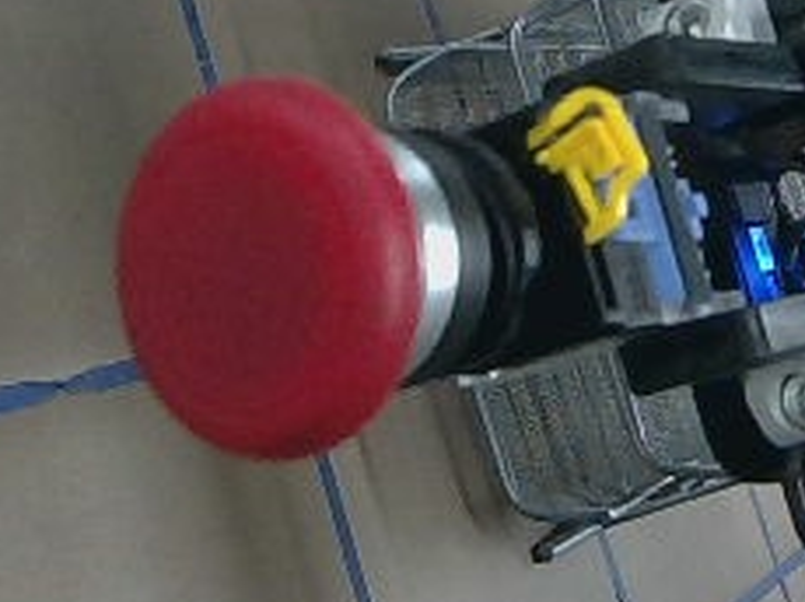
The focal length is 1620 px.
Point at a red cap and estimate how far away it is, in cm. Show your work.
Location: (267, 243)
Edges: (271, 82), (271, 456)
Size in the image = 456 − 82 = 374 px
Actual size ≈ 4.8 cm
Distance = focal length × actual size / size in the image = 1620 × 4.8 / 374 = 20.8 cm
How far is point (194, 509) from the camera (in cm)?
65.9
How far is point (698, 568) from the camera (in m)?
1.038
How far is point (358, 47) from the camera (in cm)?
90.0
